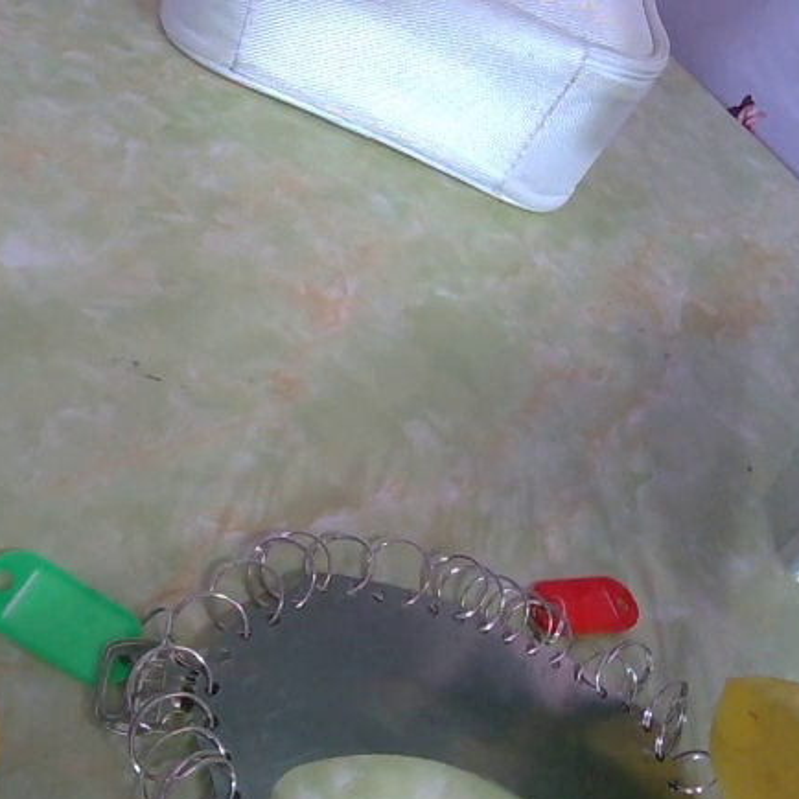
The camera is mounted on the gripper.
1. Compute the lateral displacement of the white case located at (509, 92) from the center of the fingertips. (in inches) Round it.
3 in right
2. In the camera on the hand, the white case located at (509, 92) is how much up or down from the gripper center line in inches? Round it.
2 in up
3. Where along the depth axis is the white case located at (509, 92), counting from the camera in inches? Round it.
14 in
